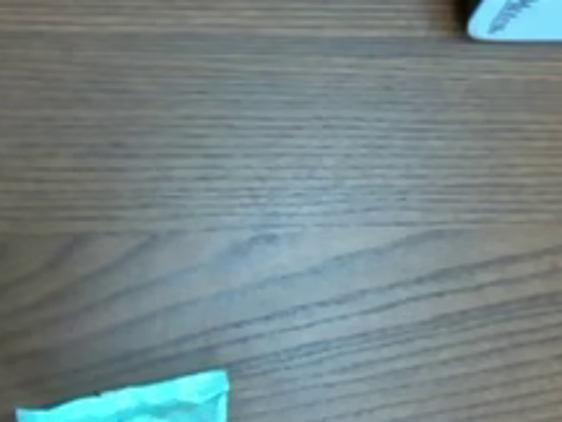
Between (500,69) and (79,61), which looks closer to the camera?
(79,61)

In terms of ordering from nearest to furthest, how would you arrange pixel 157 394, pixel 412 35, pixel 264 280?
pixel 157 394 < pixel 264 280 < pixel 412 35

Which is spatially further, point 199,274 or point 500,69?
point 500,69

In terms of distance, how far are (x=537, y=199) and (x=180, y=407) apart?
19.9cm

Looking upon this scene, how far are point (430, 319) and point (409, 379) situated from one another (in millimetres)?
30

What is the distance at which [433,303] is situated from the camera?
0.40 m

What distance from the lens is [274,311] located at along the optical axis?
0.38 m

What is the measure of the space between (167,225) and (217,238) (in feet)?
0.07

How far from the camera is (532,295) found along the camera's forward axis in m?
0.40

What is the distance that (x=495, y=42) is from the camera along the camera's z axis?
1.375ft

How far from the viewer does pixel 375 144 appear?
0.40 metres

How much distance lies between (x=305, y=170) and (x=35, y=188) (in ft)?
0.39

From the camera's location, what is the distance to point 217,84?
1.296 ft

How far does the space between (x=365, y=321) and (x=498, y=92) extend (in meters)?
0.13

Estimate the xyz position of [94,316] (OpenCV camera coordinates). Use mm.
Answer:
(-81, 46, 371)

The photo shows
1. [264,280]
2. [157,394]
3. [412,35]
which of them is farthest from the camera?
[412,35]

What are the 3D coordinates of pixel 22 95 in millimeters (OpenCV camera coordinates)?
(-112, -49, 380)

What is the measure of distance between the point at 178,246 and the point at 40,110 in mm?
83

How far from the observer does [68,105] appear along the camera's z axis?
383 mm

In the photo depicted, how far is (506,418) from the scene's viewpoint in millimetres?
393

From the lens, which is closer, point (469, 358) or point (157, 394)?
point (157, 394)

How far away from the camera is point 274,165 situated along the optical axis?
1.292 ft

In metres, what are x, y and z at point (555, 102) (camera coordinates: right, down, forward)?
(0.137, -0.053, 0.421)
